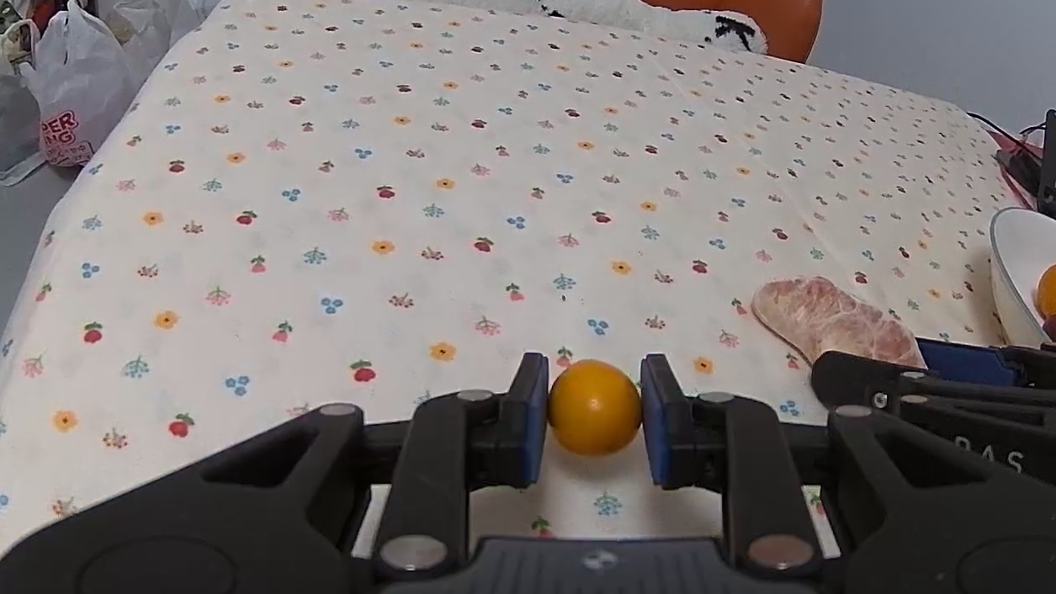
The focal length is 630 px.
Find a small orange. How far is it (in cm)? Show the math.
Location: (592, 400)
Edge pixels: (594, 360), (594, 455)
Size in the image = 455 - 360 = 95 px
Real size ~ 2.3 cm
Distance = focal length * real size / size in the image = 630 * 2.3 / 95 = 15.3 cm
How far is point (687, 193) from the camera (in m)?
0.301
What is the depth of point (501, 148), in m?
0.287
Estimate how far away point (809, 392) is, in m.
0.217
